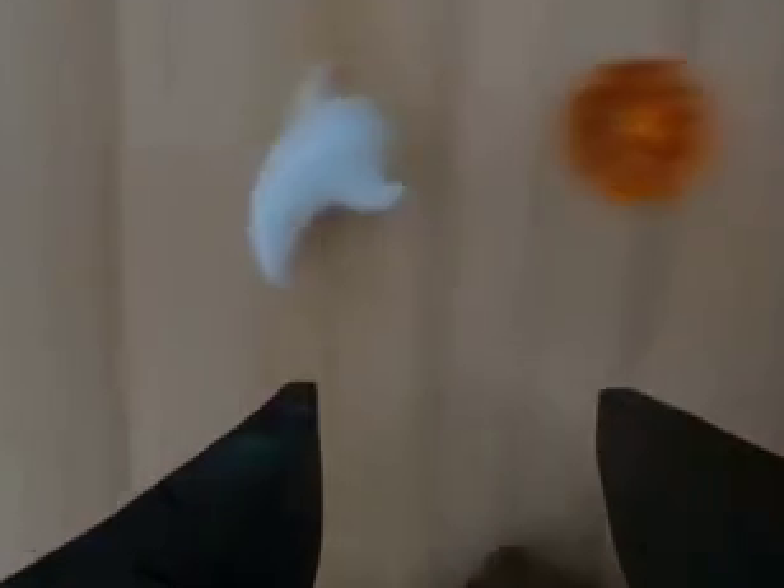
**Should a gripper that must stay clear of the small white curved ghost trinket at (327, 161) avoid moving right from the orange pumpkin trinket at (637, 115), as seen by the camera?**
No

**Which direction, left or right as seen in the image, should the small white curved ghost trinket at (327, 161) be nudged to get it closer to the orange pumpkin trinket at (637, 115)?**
Right

